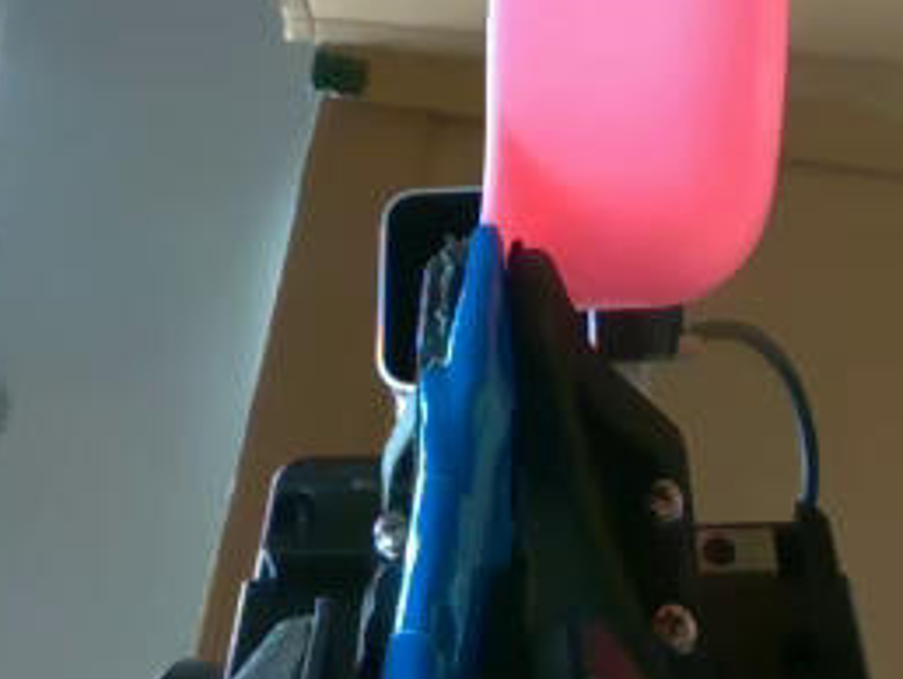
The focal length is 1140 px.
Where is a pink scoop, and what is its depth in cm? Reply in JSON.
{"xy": [638, 22], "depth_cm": 13.7}
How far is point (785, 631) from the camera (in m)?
0.181
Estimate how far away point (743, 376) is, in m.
1.029
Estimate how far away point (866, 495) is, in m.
0.975
